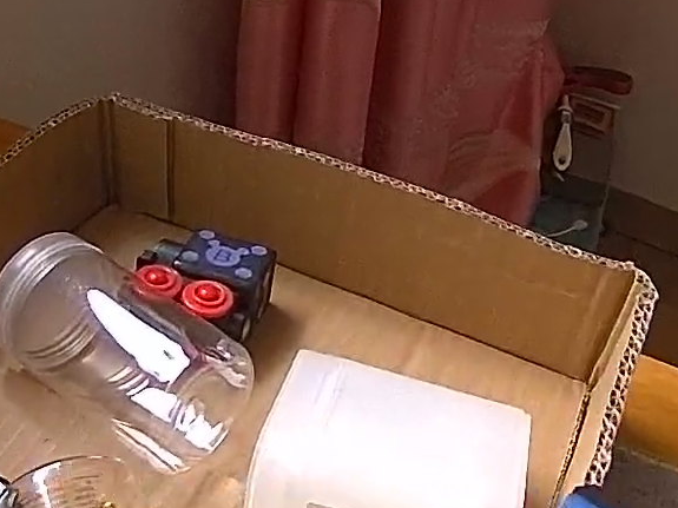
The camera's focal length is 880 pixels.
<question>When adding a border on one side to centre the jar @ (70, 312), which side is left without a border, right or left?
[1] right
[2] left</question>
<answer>1</answer>
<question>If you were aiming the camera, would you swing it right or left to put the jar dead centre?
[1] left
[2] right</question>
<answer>1</answer>
